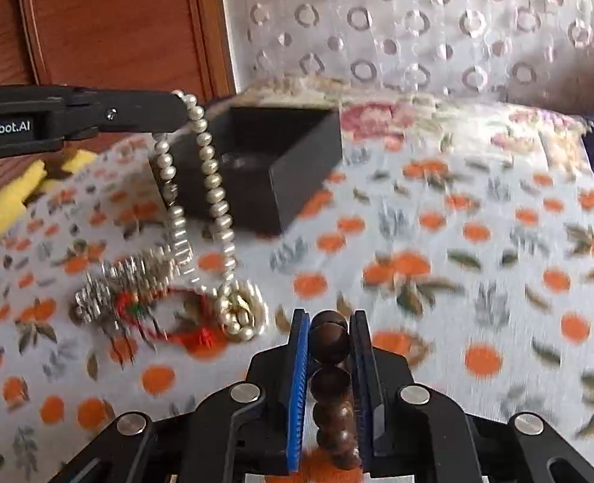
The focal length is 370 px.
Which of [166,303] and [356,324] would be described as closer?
[356,324]

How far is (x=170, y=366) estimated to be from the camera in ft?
0.650

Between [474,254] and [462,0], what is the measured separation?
194.2cm

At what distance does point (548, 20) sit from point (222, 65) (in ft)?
6.521

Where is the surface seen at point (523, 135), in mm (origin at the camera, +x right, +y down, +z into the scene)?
(693, -327, 952)

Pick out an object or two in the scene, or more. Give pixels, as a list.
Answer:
- pearl necklace (208, 163)
- dark wooden bead bracelet (331, 385)
- silver chain (121, 277)
- red cord bracelet (163, 313)

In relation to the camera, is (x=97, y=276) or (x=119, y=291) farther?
(x=97, y=276)

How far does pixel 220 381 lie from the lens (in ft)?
0.615

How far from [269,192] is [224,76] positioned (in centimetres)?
230.2

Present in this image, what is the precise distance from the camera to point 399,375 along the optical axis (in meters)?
0.087

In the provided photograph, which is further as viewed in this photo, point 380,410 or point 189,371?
point 189,371

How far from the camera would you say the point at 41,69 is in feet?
2.366

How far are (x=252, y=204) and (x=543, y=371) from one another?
21.9cm

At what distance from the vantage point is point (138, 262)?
0.875 ft

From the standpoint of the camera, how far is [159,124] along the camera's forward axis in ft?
0.500

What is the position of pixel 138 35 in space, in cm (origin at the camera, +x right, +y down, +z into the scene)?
(-53.7, -66.5, 99.9)

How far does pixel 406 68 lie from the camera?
1876 millimetres

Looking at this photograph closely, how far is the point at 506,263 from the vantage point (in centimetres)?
22.1
